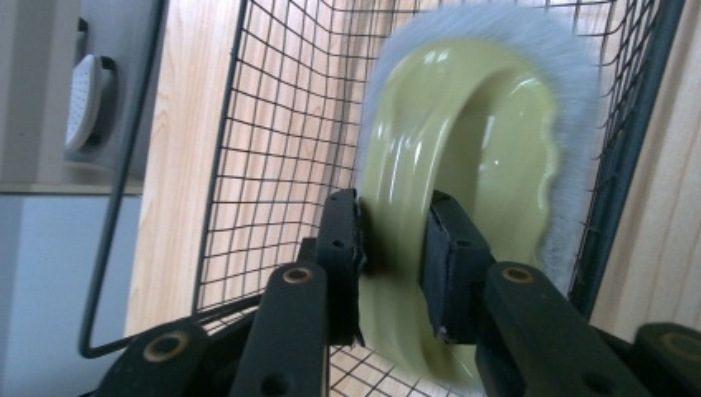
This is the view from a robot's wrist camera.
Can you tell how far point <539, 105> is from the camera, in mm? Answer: 127 millimeters
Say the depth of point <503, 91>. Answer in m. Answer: 0.126 meters
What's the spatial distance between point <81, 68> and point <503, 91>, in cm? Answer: 171.2 centimeters
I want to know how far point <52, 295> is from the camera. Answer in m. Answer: 1.027 meters
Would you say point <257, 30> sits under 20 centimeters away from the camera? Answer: No
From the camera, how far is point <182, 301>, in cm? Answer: 30.3 centimeters
